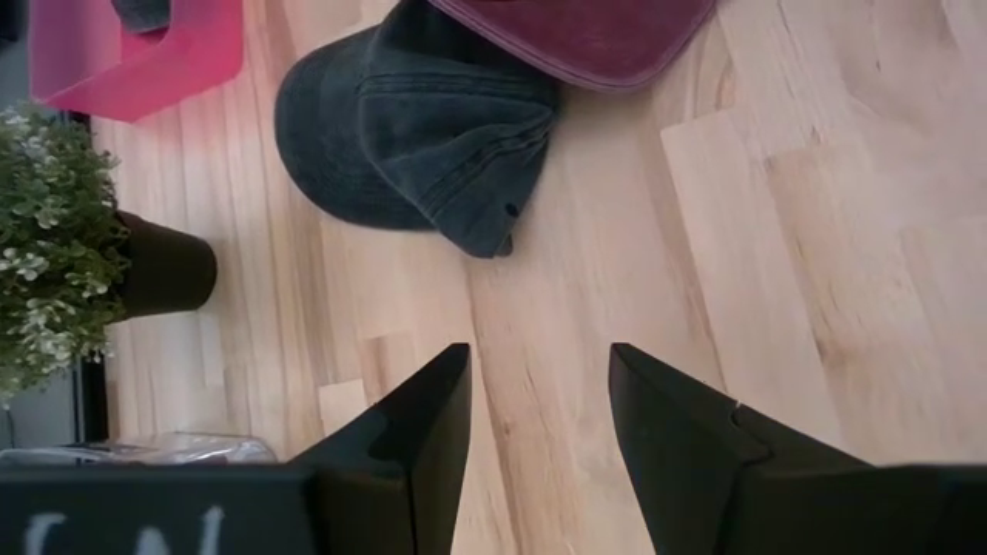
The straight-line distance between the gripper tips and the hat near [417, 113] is 22 centimetres.
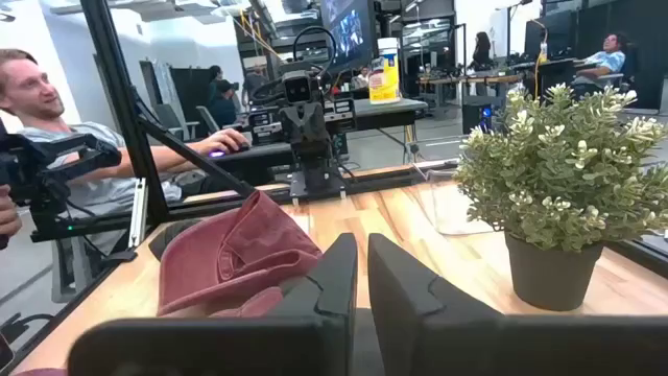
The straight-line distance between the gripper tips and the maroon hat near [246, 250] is 39 centimetres.
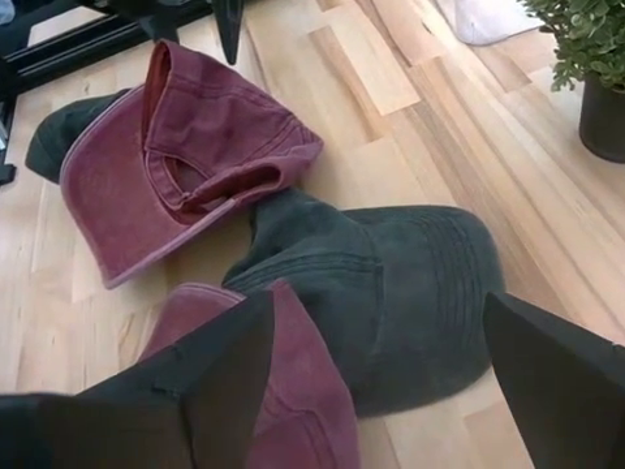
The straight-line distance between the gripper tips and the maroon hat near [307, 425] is 15 centimetres.
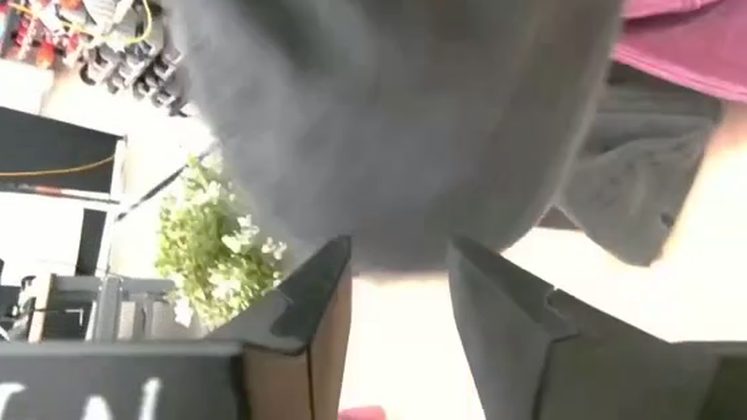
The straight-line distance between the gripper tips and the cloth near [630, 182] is 22 centimetres.
